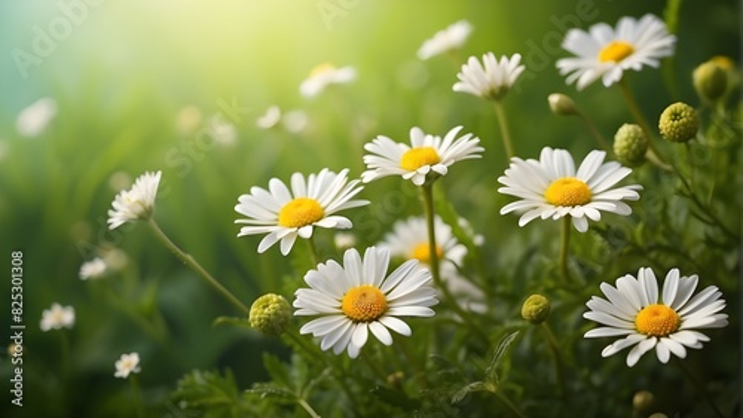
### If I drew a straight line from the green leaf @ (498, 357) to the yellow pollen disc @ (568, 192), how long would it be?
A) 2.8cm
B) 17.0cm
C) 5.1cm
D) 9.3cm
C

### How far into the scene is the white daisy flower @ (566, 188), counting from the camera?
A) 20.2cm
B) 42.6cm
B

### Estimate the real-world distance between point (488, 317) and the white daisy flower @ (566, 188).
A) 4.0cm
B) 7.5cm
B

